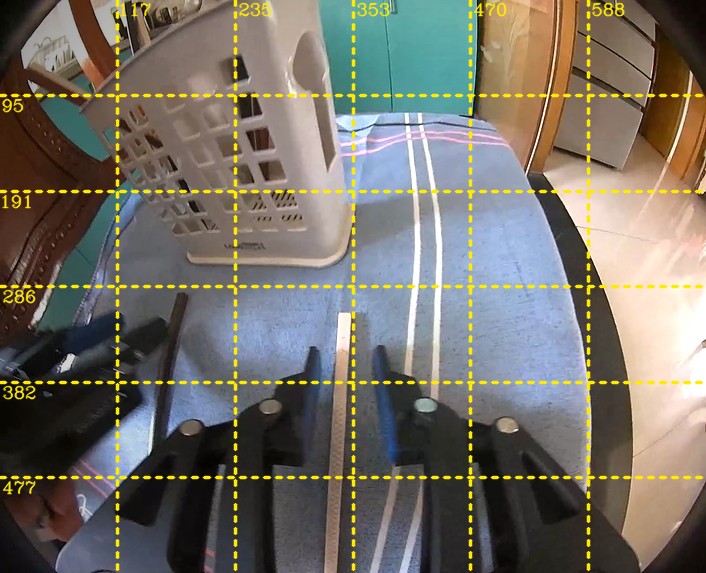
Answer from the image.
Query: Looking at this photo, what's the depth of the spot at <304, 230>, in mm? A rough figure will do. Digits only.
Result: 151
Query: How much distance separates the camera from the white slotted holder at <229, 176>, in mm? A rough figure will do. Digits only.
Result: 123
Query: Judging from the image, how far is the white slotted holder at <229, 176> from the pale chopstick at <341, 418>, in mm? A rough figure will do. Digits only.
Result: 134
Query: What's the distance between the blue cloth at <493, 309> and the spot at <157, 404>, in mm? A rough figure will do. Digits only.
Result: 216
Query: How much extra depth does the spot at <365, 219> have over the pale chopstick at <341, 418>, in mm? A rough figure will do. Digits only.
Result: 68
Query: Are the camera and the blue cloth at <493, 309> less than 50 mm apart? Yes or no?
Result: no
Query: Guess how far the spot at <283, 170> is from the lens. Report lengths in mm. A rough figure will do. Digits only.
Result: 121
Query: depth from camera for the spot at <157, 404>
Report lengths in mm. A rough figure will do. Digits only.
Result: 134
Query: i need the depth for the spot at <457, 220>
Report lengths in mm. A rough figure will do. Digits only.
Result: 168
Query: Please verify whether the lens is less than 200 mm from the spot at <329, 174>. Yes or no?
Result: yes
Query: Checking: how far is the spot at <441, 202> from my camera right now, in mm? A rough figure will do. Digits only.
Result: 178
